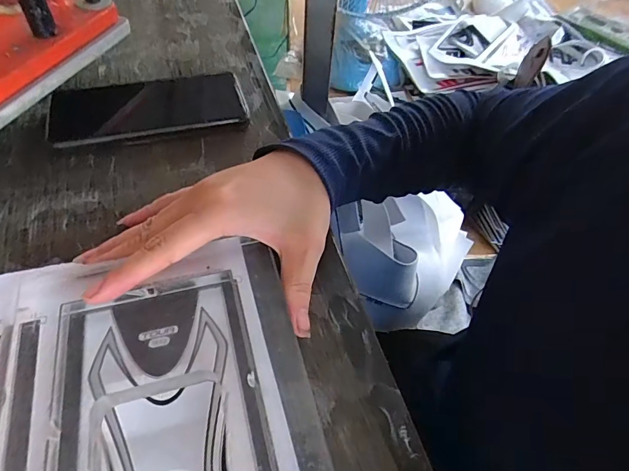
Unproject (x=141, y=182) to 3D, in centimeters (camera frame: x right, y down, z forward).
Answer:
(-13.5, -4.1, 32.1)

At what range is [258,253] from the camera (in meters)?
0.275

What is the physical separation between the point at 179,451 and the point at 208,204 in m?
0.133

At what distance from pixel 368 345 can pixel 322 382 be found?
37mm

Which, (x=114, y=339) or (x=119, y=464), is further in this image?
(x=114, y=339)

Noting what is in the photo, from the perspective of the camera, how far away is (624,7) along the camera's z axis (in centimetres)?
162.6

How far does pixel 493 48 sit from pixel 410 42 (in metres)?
0.221

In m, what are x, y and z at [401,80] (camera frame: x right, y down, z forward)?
(0.217, -0.385, 1.019)

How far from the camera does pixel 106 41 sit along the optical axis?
356 mm

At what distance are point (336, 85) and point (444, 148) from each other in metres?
0.722

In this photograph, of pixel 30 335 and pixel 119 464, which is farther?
pixel 30 335

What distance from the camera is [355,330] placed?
0.848ft

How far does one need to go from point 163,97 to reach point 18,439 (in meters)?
0.294

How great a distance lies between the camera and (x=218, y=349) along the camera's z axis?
0.237m

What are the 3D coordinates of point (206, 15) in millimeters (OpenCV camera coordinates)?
(-129, -263, 491)

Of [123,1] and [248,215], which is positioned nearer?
[248,215]

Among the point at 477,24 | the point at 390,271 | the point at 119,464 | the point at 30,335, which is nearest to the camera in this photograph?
the point at 119,464

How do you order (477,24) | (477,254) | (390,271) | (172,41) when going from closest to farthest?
1. (172,41)
2. (390,271)
3. (477,254)
4. (477,24)

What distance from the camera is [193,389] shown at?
0.738 feet

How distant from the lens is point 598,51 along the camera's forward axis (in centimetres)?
110.6

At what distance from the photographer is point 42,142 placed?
0.337 m

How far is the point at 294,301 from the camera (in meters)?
0.244

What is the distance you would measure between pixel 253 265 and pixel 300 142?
92 mm
